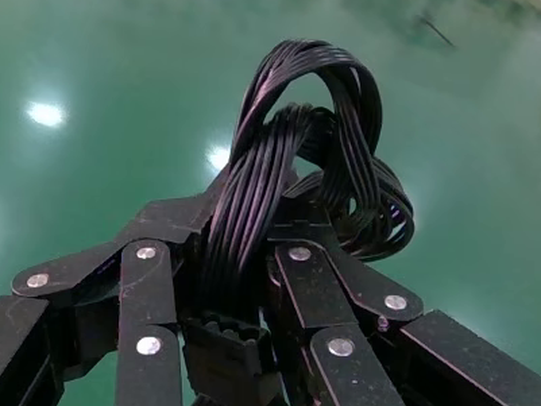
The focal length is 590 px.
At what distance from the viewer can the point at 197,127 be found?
288.9 centimetres

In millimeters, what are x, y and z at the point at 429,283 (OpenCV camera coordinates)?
(665, 341, 2617)

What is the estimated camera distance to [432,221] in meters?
2.989

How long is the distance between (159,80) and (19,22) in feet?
2.781

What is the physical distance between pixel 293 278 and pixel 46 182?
7.509 feet

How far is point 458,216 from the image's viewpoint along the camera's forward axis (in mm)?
3117

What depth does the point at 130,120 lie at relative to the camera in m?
2.726

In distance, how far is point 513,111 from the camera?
442.3 cm

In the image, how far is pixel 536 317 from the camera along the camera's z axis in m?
2.710

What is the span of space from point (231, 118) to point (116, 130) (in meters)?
0.668

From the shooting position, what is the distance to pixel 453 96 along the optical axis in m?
4.273

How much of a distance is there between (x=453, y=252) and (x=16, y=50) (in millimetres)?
2355

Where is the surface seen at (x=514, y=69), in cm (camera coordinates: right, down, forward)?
(201.1, -112.1, 509.3)

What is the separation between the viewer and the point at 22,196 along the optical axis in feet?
6.974

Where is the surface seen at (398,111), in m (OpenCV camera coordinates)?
(0.795, -0.585, 3.810)

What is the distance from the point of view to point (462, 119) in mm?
4033
